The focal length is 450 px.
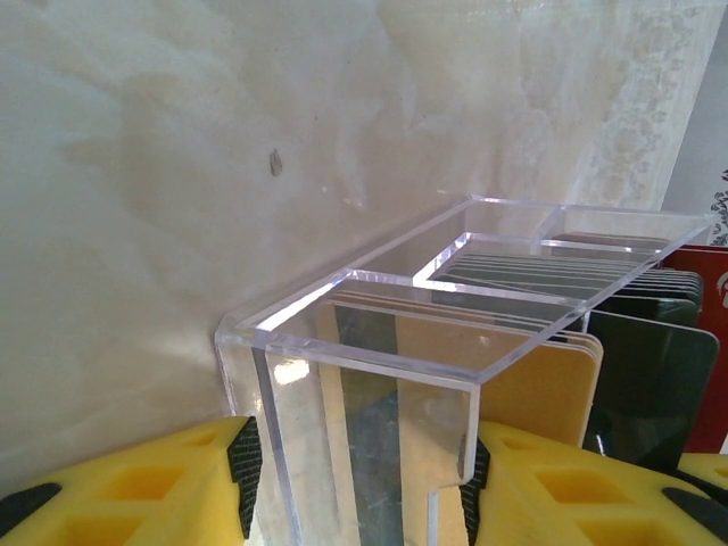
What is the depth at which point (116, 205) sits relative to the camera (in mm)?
67

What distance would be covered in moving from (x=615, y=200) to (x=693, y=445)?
0.713 feet

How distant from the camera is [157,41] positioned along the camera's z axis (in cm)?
6.5

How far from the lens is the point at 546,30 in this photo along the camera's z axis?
0.158 metres

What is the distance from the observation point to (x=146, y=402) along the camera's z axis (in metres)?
0.079

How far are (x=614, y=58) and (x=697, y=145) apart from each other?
388 millimetres

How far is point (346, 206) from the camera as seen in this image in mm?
105

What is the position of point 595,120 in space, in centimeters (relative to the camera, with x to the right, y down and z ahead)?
(12.0, -7.9, 22.3)

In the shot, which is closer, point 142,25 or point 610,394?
point 142,25

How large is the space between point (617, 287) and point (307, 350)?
67 millimetres

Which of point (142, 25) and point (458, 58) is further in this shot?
point (458, 58)

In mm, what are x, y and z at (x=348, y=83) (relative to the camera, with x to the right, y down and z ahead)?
(-2, -41, 95)

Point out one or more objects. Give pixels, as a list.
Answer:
- clear plastic rack (375, 341)

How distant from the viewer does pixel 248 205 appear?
0.277ft

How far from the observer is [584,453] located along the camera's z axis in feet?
0.241

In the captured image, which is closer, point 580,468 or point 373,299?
point 580,468

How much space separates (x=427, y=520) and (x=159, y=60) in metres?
0.095

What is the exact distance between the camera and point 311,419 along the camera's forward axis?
9.0 centimetres
